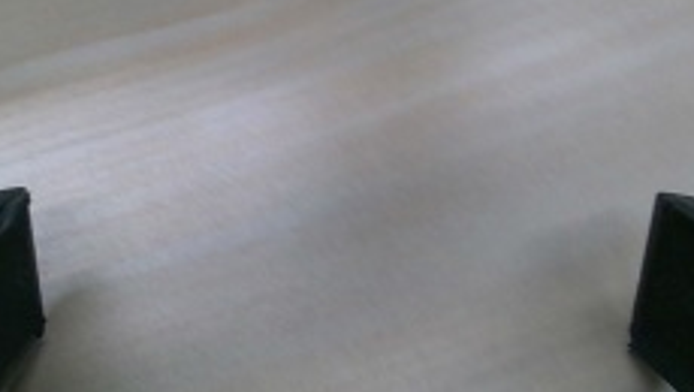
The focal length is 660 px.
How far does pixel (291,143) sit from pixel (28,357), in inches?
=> About 2.1 inches.
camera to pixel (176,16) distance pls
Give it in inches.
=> 4.8 inches.
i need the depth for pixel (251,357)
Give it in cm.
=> I'd say 9.8 centimeters.
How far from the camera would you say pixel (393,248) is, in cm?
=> Estimated at 10.8 centimeters.
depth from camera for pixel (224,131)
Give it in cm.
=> 11.3 centimeters or so.
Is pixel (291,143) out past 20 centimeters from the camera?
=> No.
